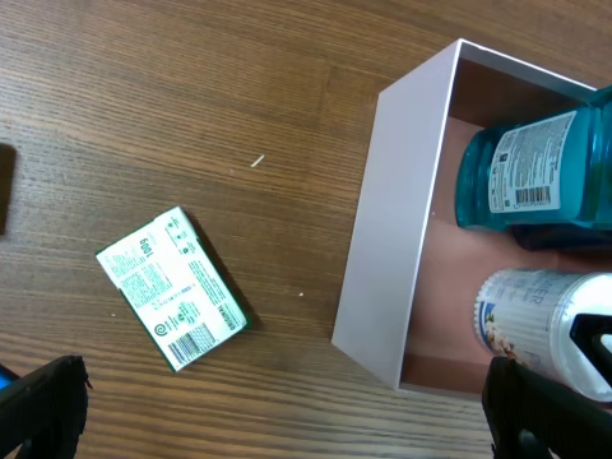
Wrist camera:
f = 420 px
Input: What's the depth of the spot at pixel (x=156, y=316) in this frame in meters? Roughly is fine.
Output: 0.24
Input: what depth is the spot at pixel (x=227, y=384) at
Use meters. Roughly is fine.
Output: 0.28
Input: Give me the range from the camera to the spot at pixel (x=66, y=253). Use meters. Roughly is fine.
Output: 0.25
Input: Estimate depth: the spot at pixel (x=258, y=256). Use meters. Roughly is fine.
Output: 0.29
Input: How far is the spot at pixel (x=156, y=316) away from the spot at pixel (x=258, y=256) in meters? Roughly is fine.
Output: 0.08
